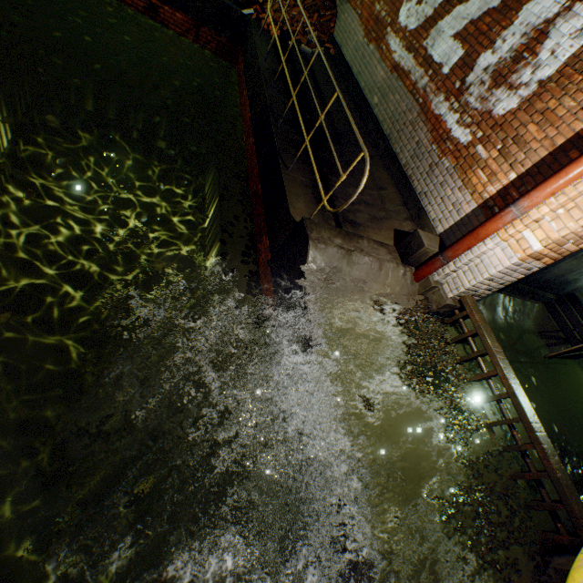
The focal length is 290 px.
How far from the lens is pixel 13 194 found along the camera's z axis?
6770mm

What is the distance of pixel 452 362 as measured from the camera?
14.6 ft

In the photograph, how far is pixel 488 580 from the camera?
2.78m

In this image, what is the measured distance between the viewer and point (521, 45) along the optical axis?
4.00m

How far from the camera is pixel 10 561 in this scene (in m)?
4.50

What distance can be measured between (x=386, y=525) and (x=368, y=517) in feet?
0.66

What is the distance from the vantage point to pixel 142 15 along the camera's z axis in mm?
7254

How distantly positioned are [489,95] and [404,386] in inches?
173

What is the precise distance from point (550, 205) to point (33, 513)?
8824 mm

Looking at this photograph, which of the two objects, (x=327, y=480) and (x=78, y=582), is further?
(x=78, y=582)

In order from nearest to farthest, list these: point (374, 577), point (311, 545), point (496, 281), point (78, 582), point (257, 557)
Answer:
point (374, 577) → point (311, 545) → point (257, 557) → point (496, 281) → point (78, 582)

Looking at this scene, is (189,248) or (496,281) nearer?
(496,281)

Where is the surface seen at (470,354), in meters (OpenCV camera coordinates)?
(2.60, 0.92, 4.24)

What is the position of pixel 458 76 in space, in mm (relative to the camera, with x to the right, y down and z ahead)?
(2726, -3499, 4754)

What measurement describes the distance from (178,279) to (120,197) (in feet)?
11.2

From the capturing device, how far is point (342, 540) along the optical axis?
2.53m

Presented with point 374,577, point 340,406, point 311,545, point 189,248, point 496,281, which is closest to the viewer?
point 374,577

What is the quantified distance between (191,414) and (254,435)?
2294 millimetres

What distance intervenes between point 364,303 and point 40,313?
6765 mm

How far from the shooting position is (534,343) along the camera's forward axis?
6.39m

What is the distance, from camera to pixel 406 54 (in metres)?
5.82

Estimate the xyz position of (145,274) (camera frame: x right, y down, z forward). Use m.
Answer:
(-3.96, -0.46, 7.89)
